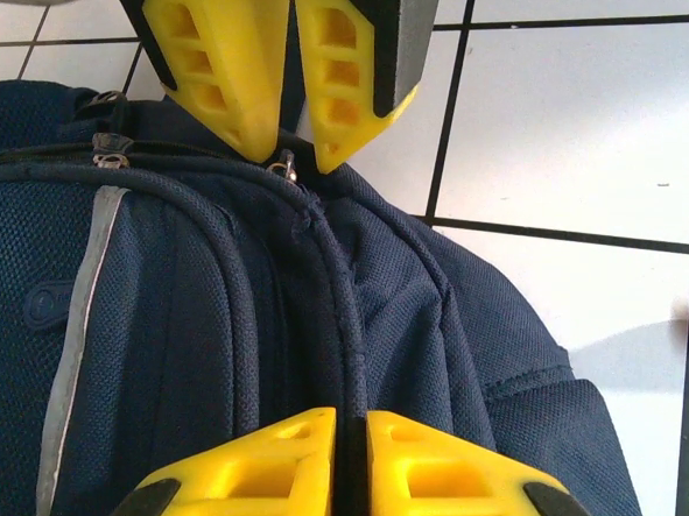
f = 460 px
(1) What's the as-the-crow-flies distance from the backpack near x=183, y=333 to the point at x=658, y=450? I need it in millimetres. Digits only.
Solution: 160
(2) Quick one: the point at x=617, y=161 nearer the lens than the backpack near x=183, y=333? Answer yes or no.
Solution: No.
(3) Does the point at x=658, y=450 appear closer to the camera than the point at x=54, y=437 in this picture? Answer yes or no.
Solution: No.
(4) Depth reading at the point at x=247, y=177? I need it in millimetres. Digits only.
Solution: 138
(5) The point at x=209, y=92 and the point at x=600, y=281: which of them is farther from the lens?
Solution: point at x=600, y=281
(6) what depth is the point at x=614, y=471 at
I need it in millimetres. Digits only.
Solution: 128
(7) how far is it the point at x=209, y=92 to the point at x=54, y=437
I need it in millimetres. Digits only.
Solution: 107
